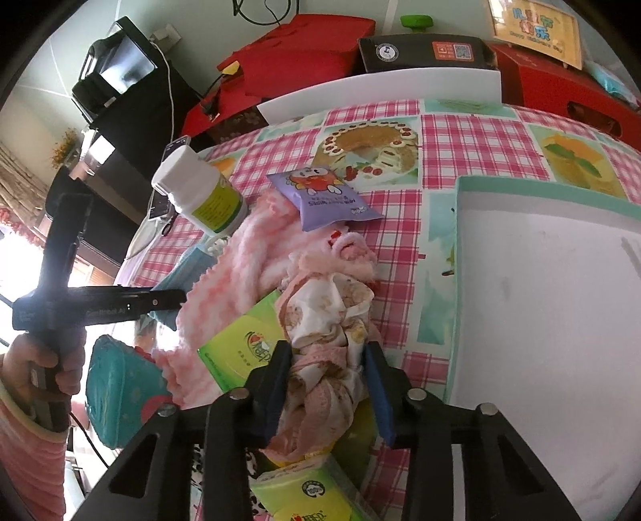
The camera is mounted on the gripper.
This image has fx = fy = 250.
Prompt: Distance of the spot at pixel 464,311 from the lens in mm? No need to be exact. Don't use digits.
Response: one hundred twenty-three millimetres

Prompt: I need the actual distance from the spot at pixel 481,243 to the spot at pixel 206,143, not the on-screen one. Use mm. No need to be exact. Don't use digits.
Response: seven hundred thirty-nine millimetres

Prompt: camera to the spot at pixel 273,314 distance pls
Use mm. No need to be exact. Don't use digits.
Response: one hundred thirty-seven millimetres

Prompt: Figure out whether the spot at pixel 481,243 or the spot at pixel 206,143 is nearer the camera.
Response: the spot at pixel 481,243

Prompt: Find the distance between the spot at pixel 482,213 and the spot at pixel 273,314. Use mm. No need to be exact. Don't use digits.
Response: one hundred fifty-four millimetres

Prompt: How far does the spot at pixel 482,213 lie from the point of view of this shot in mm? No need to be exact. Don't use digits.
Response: one hundred forty-two millimetres

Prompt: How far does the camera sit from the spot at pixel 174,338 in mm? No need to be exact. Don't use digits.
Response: two hundred fourteen millimetres

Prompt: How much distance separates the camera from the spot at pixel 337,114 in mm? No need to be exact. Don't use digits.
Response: two hundred seventy millimetres

